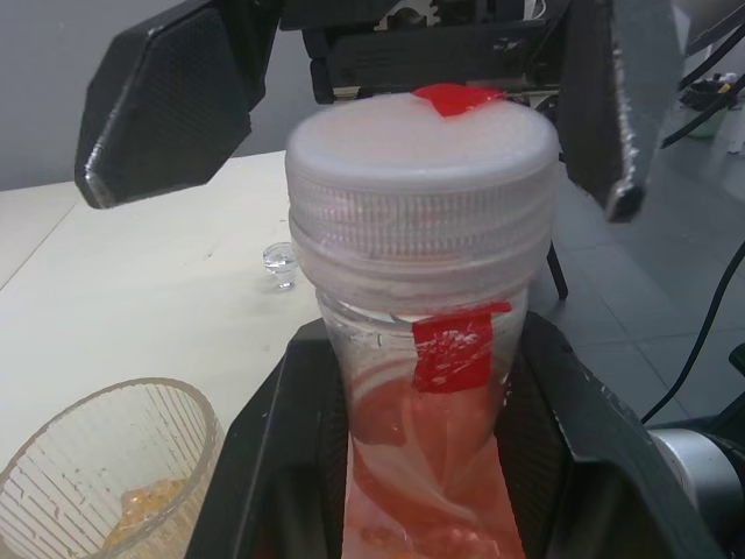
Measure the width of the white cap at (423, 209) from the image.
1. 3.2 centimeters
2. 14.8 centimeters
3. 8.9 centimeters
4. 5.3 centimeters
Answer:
1
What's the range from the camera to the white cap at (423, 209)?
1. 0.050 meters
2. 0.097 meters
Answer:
1
